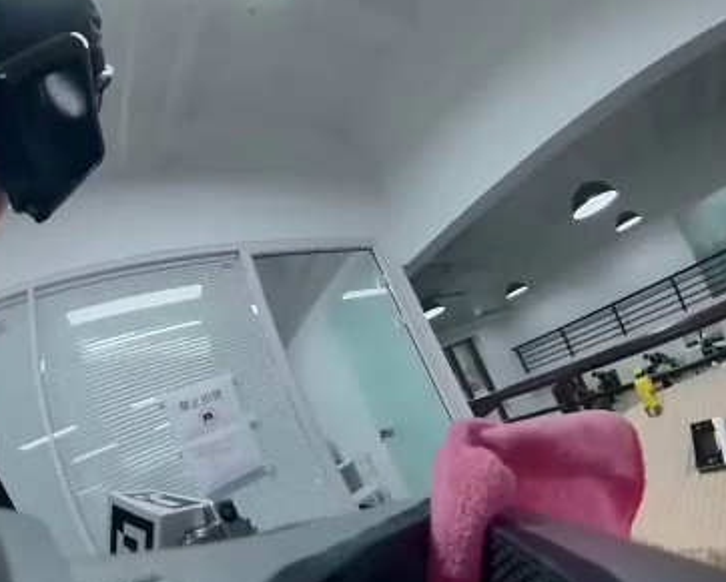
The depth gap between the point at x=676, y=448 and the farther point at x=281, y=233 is 173 centimeters.
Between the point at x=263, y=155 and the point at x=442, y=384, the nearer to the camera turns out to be the point at x=442, y=384.
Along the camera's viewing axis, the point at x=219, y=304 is 181 centimeters out.
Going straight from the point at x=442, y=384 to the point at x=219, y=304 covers 162 centimeters.
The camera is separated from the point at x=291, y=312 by 208 centimeters.
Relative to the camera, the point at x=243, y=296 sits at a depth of 190 centimeters.
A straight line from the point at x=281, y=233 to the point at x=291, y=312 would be 58 centimeters long.
